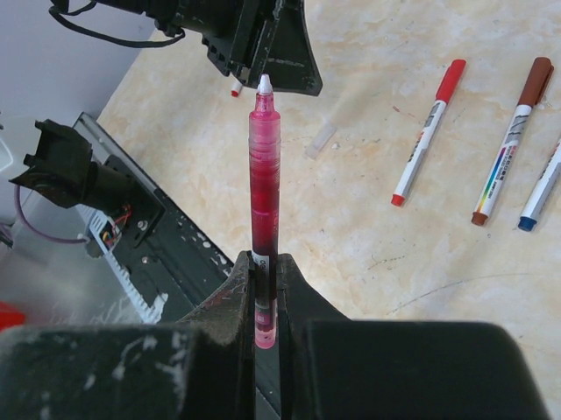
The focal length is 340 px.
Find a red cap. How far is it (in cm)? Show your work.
Position in the image: (454, 72)
Edge pixels: (441, 99), (460, 59)
Size in the image = sqrt((460 - 441)^2 + (99 - 59)^2) = 44 px
True size ≈ 4.0 cm
Depth = focal length * true size / size in the image = 340 * 4.0 / 44 = 30.9 cm
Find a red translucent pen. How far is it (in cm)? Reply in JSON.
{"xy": [264, 118], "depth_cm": 9.7}
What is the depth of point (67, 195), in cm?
42.4
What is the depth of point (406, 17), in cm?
35.5
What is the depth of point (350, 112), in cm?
35.5
